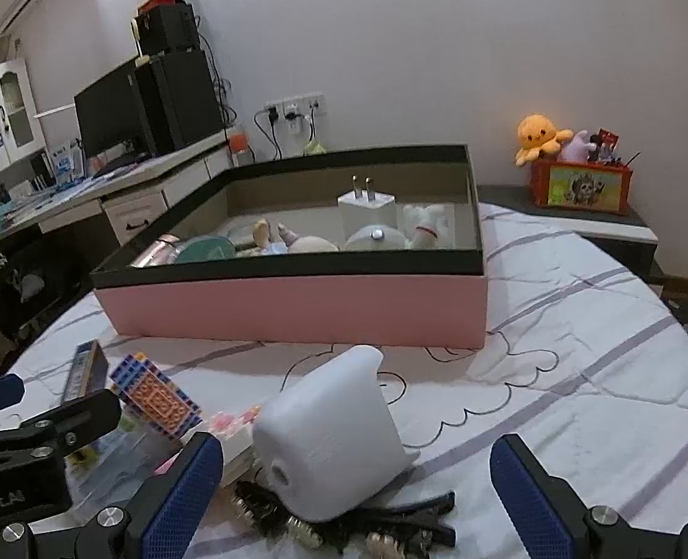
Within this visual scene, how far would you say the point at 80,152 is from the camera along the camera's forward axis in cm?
169.8

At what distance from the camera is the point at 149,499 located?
7.0cm

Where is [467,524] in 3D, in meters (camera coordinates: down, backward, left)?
(0.087, -0.112, -0.045)

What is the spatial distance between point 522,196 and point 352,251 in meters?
1.180

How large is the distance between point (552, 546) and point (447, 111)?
1.347 m

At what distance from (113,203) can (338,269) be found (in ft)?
4.049

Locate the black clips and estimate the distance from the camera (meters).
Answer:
(362,527), 0.113 meters

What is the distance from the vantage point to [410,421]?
0.160 metres

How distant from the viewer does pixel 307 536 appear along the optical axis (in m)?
0.114

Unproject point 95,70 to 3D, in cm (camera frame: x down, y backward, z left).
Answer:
(-112.1, -142.8, 124.8)

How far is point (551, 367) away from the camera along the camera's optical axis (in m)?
0.169

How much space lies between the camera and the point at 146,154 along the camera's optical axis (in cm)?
136.2

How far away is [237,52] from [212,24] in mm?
180

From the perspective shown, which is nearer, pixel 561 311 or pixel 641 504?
pixel 641 504

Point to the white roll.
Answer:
(331, 440)

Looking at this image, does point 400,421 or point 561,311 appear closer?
point 400,421

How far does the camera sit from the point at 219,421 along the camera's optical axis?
0.453 ft

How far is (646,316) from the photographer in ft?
0.603

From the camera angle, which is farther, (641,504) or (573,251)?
(573,251)
